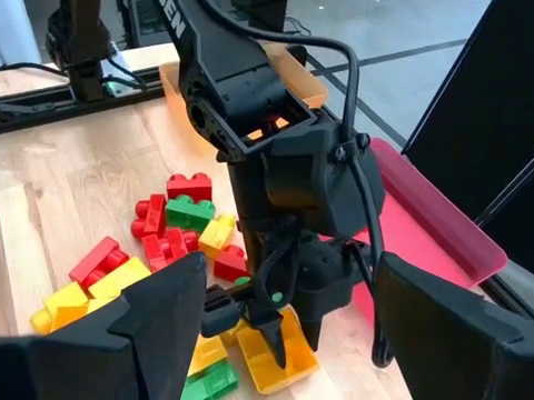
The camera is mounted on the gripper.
Looking down the gripper's axis, how far ahead of the tips is the yellow block @ 131,271?
The yellow block @ 131,271 lies ahead of the gripper tips, along the gripper axis, by 10.4 inches.
Tell me which way, left or right, the TCP should go for the brick @ 196,187.
Aligning the TCP with the brick @ 196,187 requires a shift to the left.
Estimate the sideways and vertical offset of the yellow block @ 131,271 from the gripper's line of sight.
To face the yellow block @ 131,271 head-on, the hand should translate 6.2 inches to the left and 6.5 inches down.
how far left or right do the fingers have to go to be in line with the green block @ 188,216
In the left-right direction, the green block @ 188,216 is displaced from the claw by 4.1 inches to the left.
Quick check: fingertips to the brick @ 196,187, along the approach axis, how far?
In the pointing direction, the distance still to close between the jaws and the brick @ 196,187 is 15.1 inches.
What's the range from the camera to the green block @ 188,216?
The image puts the green block @ 188,216 at a depth of 18.7 inches.
